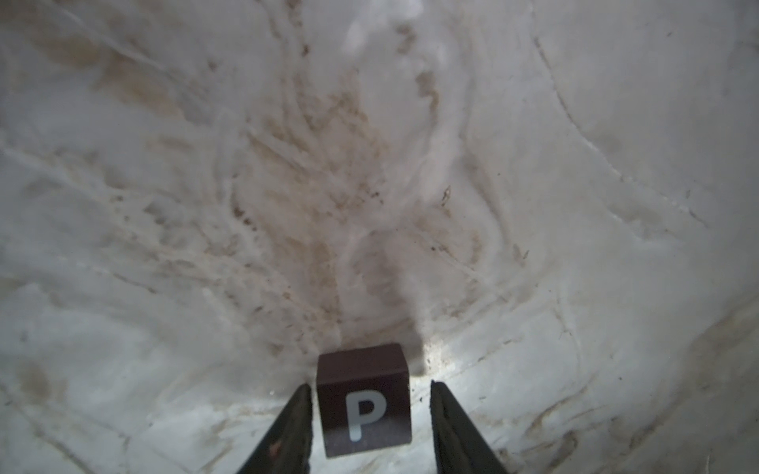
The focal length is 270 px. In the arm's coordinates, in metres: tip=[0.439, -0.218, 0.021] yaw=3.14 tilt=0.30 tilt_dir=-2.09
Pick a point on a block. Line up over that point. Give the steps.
Block: at (362, 377)
Spot straight below the gripper: (375, 397)
Error right in the picture ≈ -0.005 m
Error up in the picture ≈ 0.013 m
Picture right, in the arm's axes = (cos(yaw), sin(yaw)) = (cos(3.14), sin(3.14)) = (-1.000, 0.002)
Picture up, in the arm's axes = (-sin(yaw), cos(yaw)) = (-0.002, -1.000)
Move = error right × picture right + error up × picture up = -0.005 × (-1.000, 0.002) + 0.013 × (-0.002, -1.000) = (0.005, -0.013) m
Target = tip + move = (0.439, -0.218) + (0.005, -0.013) = (0.444, -0.231) m
Distance to move = √(0.005² + (-0.013)²) = 0.014 m
Lined up already (within 0.02 m)? 0.014 < 0.02, so yes
